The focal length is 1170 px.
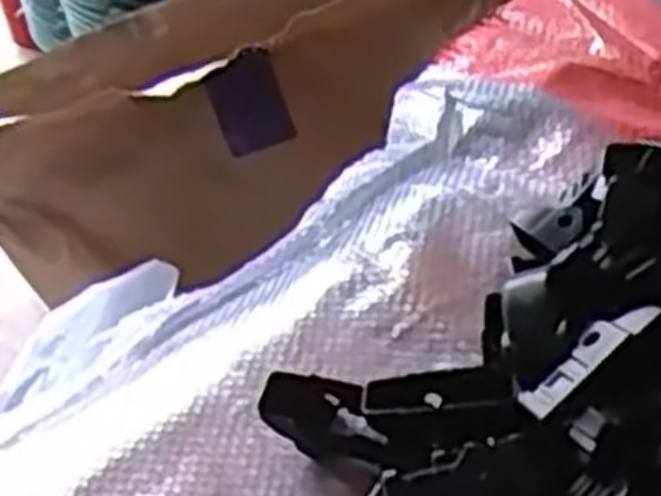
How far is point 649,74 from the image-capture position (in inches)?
20.30

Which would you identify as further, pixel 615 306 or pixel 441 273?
pixel 441 273

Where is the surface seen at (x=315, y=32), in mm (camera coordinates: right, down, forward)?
(-11, -152, 823)

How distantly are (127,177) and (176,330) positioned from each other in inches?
16.90

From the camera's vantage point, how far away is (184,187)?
876 mm

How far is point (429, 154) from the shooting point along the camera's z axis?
507 millimetres

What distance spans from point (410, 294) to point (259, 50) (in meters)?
0.423

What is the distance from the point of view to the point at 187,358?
0.458 meters

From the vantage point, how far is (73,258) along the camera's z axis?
90.2 centimetres

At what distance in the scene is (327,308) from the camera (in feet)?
1.485

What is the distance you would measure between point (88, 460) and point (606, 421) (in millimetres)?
196

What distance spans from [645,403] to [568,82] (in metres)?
0.217

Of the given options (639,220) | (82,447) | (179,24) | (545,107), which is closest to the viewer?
(639,220)

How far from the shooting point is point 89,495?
403mm

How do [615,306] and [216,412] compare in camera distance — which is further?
[216,412]

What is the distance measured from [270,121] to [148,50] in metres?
0.119

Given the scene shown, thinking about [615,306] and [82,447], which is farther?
[82,447]

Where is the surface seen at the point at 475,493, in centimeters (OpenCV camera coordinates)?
(4.2, 7.1, 33.9)

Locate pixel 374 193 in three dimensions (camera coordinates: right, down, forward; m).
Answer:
(0.019, -0.023, 0.498)

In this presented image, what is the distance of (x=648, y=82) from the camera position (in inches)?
20.26

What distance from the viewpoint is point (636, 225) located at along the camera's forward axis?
1.272ft

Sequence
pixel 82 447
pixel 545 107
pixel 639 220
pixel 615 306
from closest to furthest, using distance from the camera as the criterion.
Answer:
pixel 615 306
pixel 639 220
pixel 82 447
pixel 545 107

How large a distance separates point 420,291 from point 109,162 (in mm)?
474
